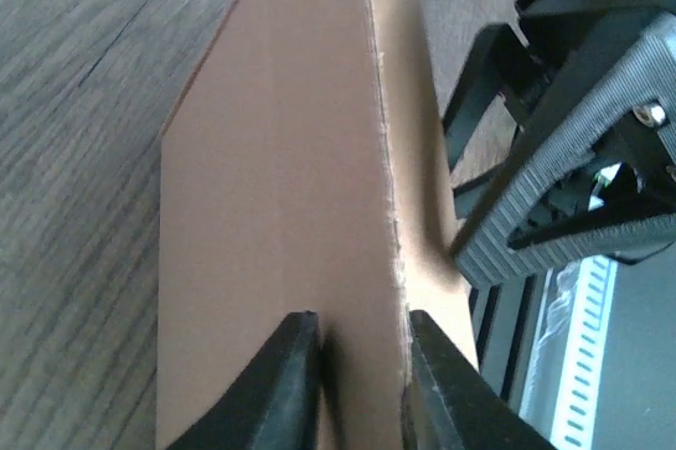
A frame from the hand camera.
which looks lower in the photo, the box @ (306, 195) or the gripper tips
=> The gripper tips
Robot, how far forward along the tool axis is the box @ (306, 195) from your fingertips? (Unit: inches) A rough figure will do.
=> 1 inch
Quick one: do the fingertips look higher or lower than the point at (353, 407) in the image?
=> Higher
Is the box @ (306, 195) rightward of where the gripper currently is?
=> No
